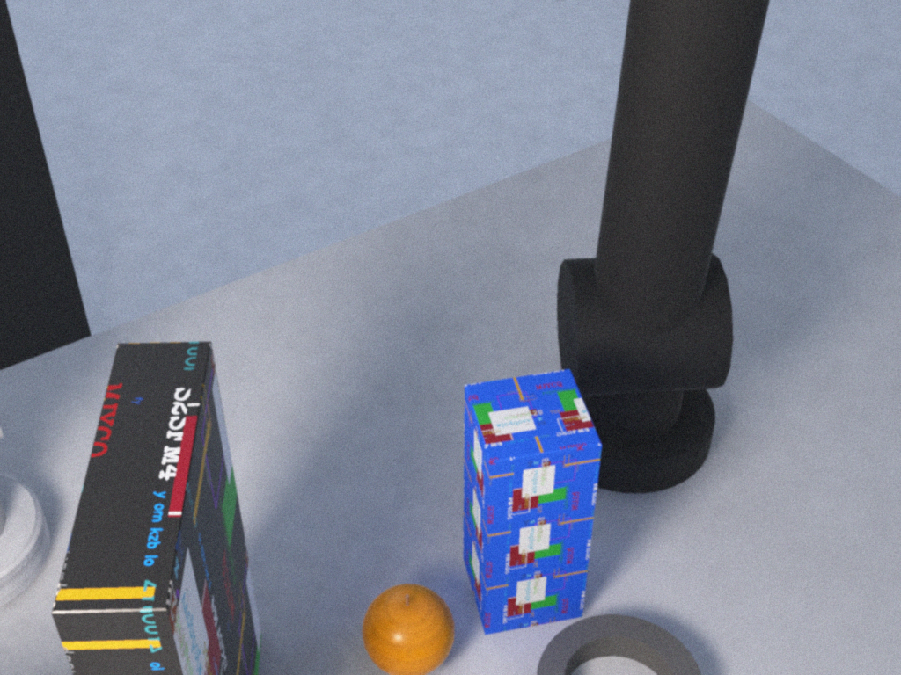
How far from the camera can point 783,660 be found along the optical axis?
898 millimetres

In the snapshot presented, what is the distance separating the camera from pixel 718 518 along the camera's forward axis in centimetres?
99.5

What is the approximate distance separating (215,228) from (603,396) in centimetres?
191.9

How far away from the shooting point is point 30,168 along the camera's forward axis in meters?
2.070

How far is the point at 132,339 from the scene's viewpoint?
3.781 feet

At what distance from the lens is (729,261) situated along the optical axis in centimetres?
123.7

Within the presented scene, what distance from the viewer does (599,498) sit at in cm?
101.0

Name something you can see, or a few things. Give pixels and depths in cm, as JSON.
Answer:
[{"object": "box", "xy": [159, 529], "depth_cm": 61.9}]

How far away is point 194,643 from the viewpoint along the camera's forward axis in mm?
652

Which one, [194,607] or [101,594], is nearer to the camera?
[101,594]

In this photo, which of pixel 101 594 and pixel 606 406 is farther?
pixel 606 406

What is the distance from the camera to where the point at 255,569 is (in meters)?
0.958

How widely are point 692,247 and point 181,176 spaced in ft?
7.309

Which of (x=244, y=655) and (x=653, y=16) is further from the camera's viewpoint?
(x=244, y=655)

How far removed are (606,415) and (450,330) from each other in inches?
8.36

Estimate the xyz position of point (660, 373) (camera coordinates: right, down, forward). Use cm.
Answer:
(15.6, 2.7, 94.4)

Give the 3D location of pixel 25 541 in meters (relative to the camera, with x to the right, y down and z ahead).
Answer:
(-0.313, 0.151, 0.934)

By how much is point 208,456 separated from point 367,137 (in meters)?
2.410
